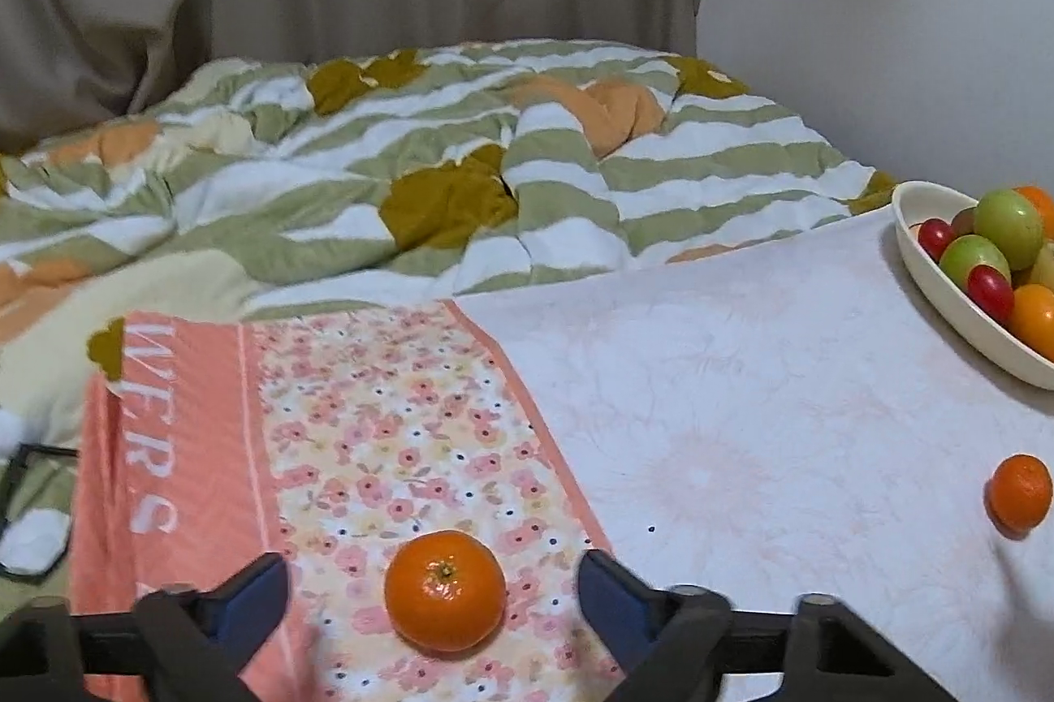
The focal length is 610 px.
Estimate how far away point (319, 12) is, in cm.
104.2
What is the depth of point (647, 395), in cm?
24.7
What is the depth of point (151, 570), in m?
0.202
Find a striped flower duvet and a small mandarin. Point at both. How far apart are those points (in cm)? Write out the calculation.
Striped flower duvet: pixel (353, 184), depth ≈ 67.5 cm
Small mandarin: pixel (443, 600), depth ≈ 17.1 cm
Gap in the image plane ≈ 34.9 cm
Depth gap = 67.5 - 17.1 = 50.4 cm
Distance = sqrt(gap in the image plane^2 + depth gap^2) = sqrt(34.9^2 + 50.4^2) = 61.3 cm
